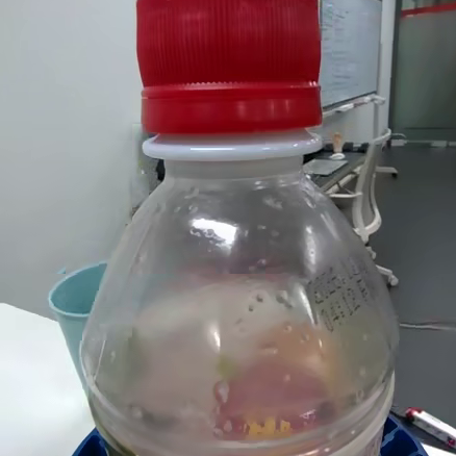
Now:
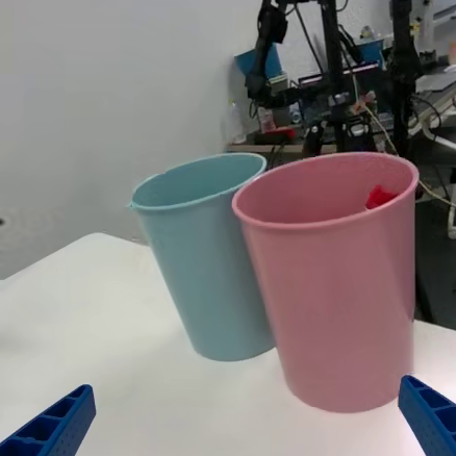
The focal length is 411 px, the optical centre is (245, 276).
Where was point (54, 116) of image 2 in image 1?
out of view
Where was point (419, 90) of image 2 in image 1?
[309, 172]
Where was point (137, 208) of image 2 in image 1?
[56, 314]
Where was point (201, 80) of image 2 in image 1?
[112, 146]
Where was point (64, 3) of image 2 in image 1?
out of view
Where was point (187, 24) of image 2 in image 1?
[101, 95]
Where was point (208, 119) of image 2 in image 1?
[117, 182]
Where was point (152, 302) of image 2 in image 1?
[57, 383]
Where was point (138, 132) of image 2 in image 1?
[44, 192]
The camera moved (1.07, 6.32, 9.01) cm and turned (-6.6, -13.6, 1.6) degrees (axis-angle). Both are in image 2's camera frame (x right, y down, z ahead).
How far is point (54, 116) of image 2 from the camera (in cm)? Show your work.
Match in image 1: out of view, so can't triangulate
Depth ≈ 138.3 cm
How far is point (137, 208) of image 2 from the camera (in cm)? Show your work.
Match in image 1: (56, 314)
Lens distortion: small
With the camera's turn undone = (56, 314) rotated by (6.6, 13.6, -1.6) degrees = (165, 269)
Shift in y = 269 - 208 = 61 px
Pixels from centre = 269 - 276 = -7 px
Depth = (focal length * move down - pixels from centre * move ahead) / shift = (411 * 6.32 - (-7) * 9.01) / 61 = (2597.52 - (-63.07)) / 61 = 2660.59 / 61 = 43.6 cm
